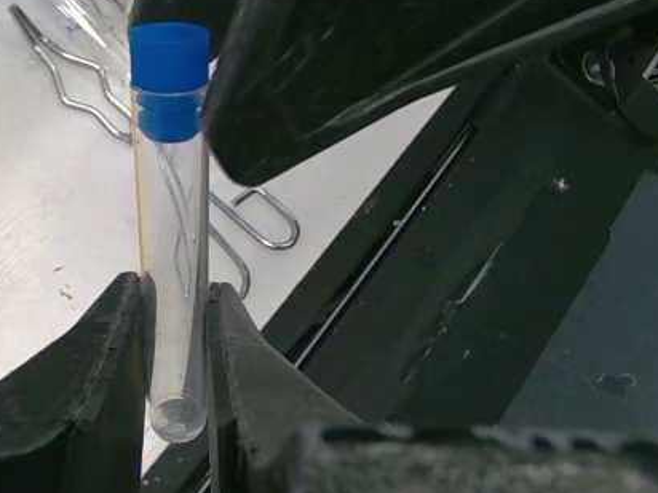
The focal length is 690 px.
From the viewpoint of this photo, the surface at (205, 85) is 103 mm away.
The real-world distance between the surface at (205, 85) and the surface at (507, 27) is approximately 43 mm.
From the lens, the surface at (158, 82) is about 99 mm away.
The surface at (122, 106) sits 432 mm from the camera.
